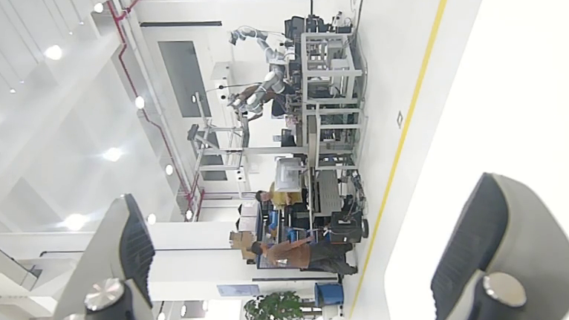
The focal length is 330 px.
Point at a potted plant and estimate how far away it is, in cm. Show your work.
Pixel: (273, 312)
Opposite edges: (245, 314), (302, 302)
Apparent size = √((302 - 245)² + (314 - 302)²) = 58 px
True size ≈ 109.4 cm
Distance from the camera = focal length × true size / apparent size = 330 × 109.4 / 58 = 622.4 cm
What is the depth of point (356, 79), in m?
4.490
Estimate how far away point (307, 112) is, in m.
4.630
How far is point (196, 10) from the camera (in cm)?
682.7
